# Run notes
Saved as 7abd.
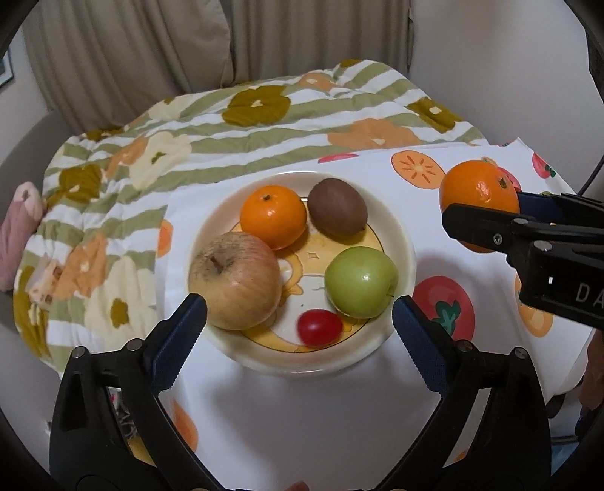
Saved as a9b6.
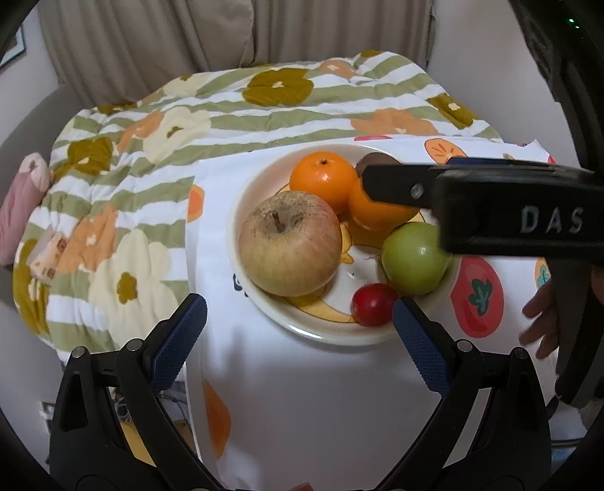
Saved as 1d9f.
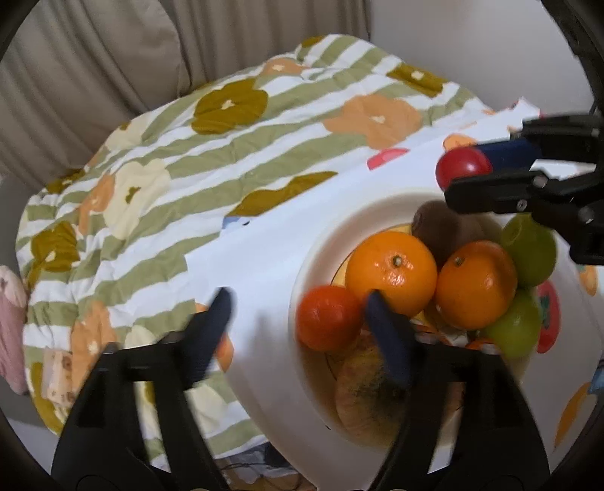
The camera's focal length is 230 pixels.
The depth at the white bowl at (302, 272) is 15.0 cm.
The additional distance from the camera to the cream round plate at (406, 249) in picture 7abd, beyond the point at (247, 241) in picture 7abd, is 2.6 cm.
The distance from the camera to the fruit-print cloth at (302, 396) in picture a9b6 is 13.8 cm.
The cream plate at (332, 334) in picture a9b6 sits 13.6 cm from the camera.
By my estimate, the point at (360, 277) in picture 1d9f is 13.0 cm from the camera.
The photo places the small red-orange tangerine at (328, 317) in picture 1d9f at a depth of 11.7 cm.
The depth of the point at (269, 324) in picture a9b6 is 16.9 cm.
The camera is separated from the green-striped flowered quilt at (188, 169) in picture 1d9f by 53.1 cm.
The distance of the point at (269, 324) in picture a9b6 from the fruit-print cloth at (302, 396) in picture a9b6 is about 6.3 cm.
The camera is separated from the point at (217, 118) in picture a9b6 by 63.1 cm.
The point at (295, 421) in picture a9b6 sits 12.7 cm from the camera.
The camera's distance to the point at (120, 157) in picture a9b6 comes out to 58.8 cm.
